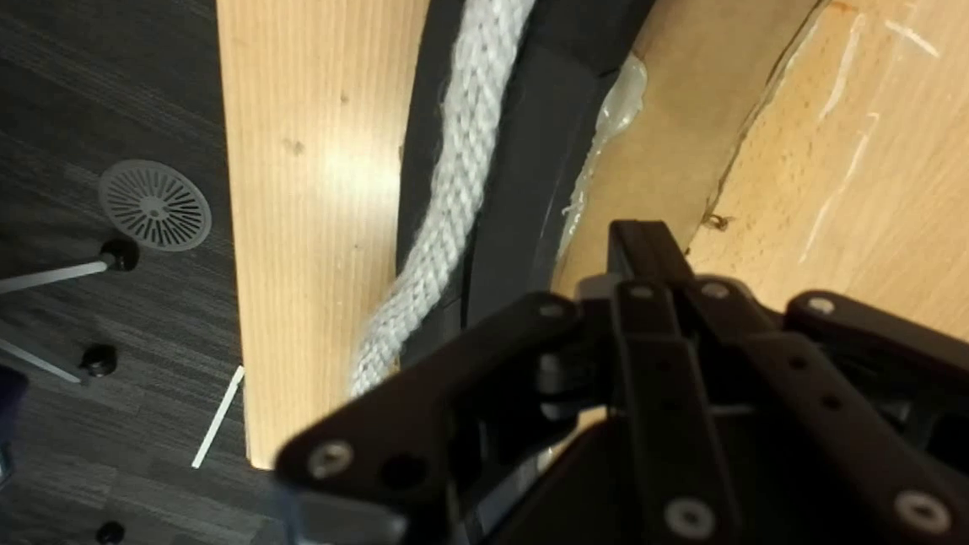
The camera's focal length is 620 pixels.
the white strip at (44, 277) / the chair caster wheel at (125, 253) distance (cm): 15.6
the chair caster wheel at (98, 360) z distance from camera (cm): 158.2
